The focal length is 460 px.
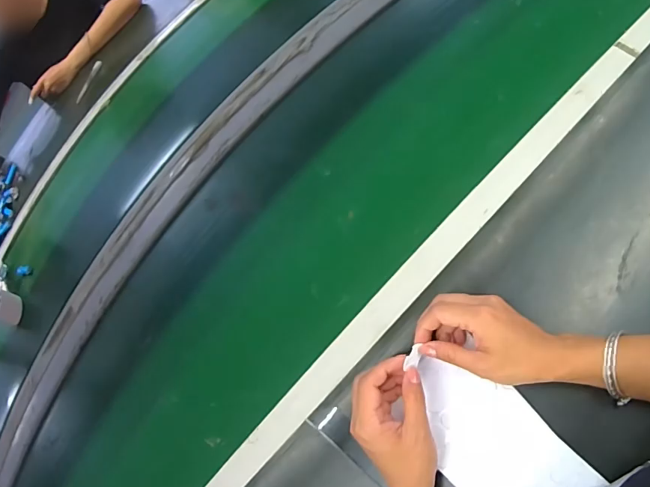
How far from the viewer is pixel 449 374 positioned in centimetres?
40.2

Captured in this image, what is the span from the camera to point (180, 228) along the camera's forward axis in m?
0.611

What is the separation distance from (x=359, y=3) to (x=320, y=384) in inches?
20.79

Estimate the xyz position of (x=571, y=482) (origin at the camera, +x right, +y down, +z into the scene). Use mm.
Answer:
(201, 218, 325)

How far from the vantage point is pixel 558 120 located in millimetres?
428

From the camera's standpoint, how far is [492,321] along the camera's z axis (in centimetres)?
34.3

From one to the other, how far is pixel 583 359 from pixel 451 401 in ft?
0.424

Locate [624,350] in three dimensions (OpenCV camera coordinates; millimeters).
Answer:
(238, 92, 311)

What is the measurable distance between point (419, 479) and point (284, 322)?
0.217 meters

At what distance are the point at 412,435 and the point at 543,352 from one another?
0.126 m

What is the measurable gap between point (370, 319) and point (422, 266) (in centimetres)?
7.2

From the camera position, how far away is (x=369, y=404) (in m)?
0.358

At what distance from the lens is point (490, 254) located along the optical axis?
417 millimetres

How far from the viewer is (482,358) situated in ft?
1.142

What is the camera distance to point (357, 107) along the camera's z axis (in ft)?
1.820

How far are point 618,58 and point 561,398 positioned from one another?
391 millimetres

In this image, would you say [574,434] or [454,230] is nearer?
[574,434]

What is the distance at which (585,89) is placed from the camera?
0.427 m

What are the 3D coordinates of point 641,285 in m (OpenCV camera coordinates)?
(0.292, 0.043, 0.356)
